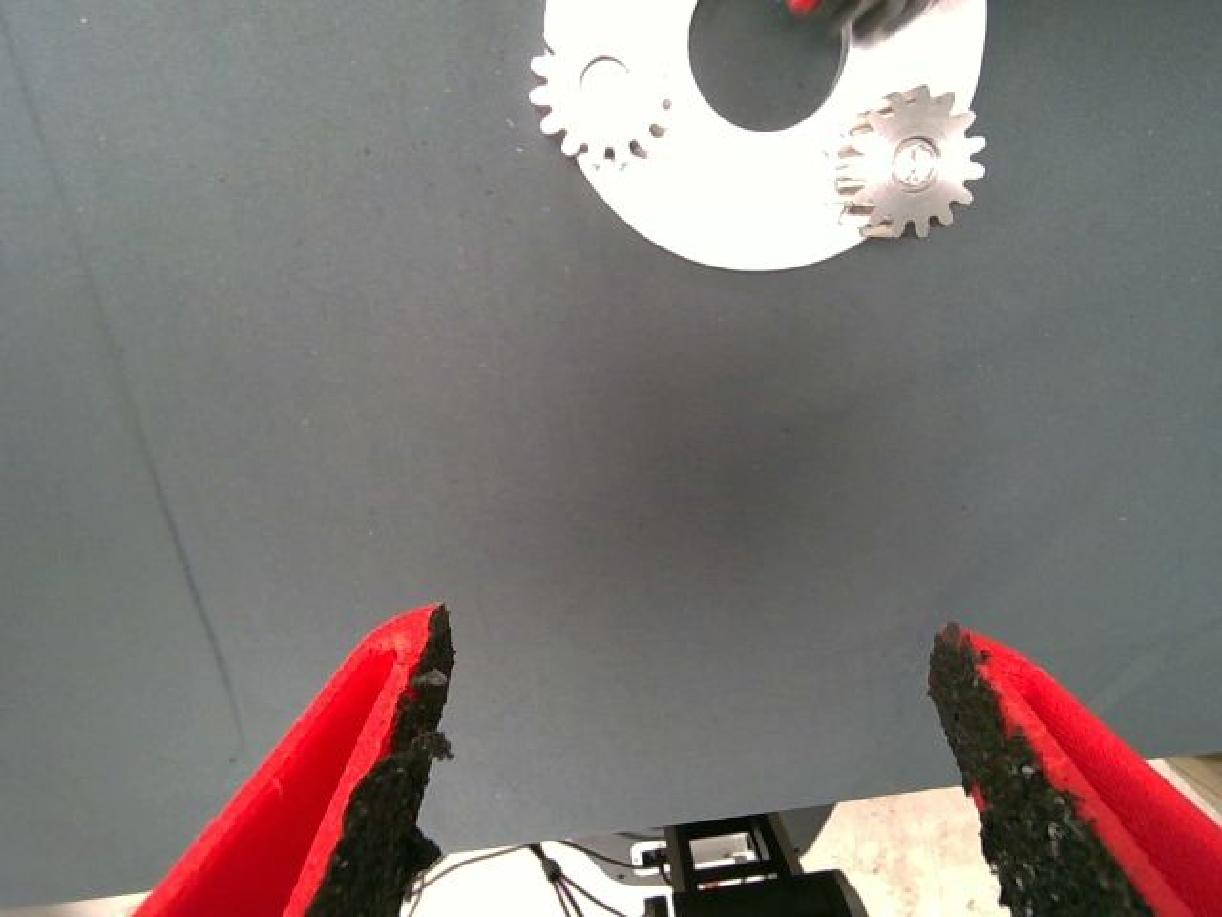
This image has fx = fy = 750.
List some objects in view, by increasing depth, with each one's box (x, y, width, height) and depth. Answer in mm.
1. silver metal gear: [529, 50, 141, 118], 241 mm
2. silver metal gear: [836, 86, 149, 153], 247 mm
3. white ring plate: [544, 0, 443, 271], 253 mm

